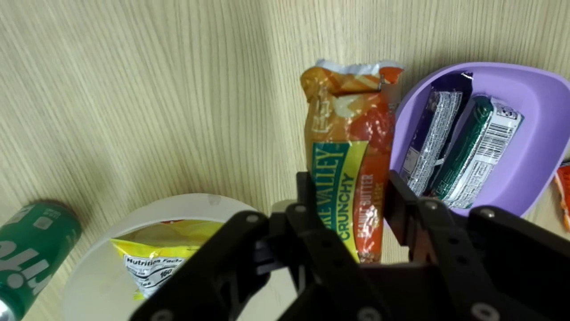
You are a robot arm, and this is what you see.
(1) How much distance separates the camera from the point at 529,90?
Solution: approx. 314 mm
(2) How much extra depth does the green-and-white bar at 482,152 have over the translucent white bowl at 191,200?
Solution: approx. 47 mm
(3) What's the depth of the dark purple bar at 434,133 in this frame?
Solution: approx. 290 mm
